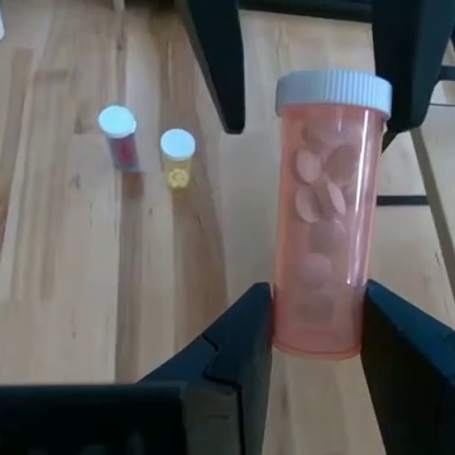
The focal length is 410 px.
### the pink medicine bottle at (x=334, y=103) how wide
Width-wise, the pink medicine bottle at (x=334, y=103) comes in at 2.4 cm.

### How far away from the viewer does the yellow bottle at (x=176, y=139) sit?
Seen from the camera, the yellow bottle at (x=176, y=139) lies at a depth of 32.4 cm.

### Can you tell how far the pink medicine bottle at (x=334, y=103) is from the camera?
The pink medicine bottle at (x=334, y=103) has a depth from the camera of 9.7 cm.

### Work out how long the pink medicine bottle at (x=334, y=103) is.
At its longest, the pink medicine bottle at (x=334, y=103) measures roughly 6.9 cm.

